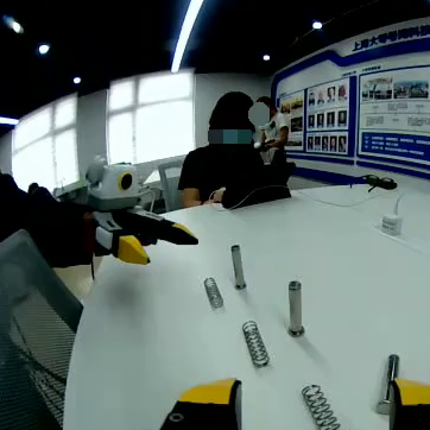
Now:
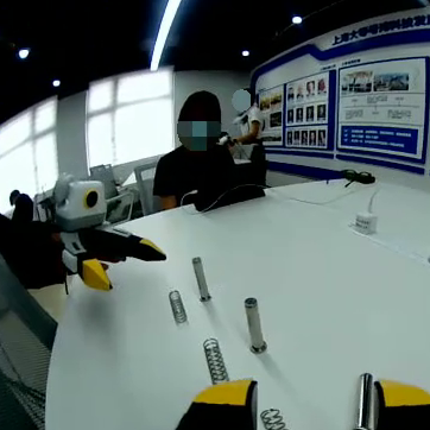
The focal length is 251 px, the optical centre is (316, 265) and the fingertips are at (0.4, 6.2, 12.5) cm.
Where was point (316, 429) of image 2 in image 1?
[351, 404]
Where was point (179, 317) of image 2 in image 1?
[216, 303]
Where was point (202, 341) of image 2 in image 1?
[241, 324]
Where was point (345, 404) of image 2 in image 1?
[373, 382]
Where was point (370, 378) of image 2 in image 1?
[397, 359]
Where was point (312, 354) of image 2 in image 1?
[347, 338]
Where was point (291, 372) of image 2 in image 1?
[328, 353]
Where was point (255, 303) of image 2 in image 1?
[299, 287]
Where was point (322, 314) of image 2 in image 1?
[354, 303]
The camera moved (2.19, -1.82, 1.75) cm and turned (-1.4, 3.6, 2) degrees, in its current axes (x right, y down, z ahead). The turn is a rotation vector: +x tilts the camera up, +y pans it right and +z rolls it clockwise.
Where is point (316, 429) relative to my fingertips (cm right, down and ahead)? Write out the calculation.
Match in image 1: (351, 404)
Lens distortion: too large to triangulate
Depth by eye ~ 15.9 cm
Right of the camera ~ 0.0 cm
Down from the camera ~ 12.3 cm
From the fingertips = (right, down, depth) - fingertips = (0.0, 12.3, 15.9) - (0.4, 6.2, 12.5) = (-0.4, 6.1, 3.4) cm
Would closing now pinch that exact spot? no
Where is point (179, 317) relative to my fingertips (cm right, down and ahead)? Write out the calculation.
Match in image 1: (216, 303)
Lens distortion: too large to triangulate
Depth by eye ~ 25.2 cm
Right of the camera ~ -15.6 cm
Down from the camera ~ 6.0 cm
From the fingertips = (right, down, depth) - fingertips = (-15.6, 6.0, 25.2) - (0.4, 6.2, 12.5) = (-16.0, -0.2, 12.7) cm
Would closing now pinch that exact spot? no
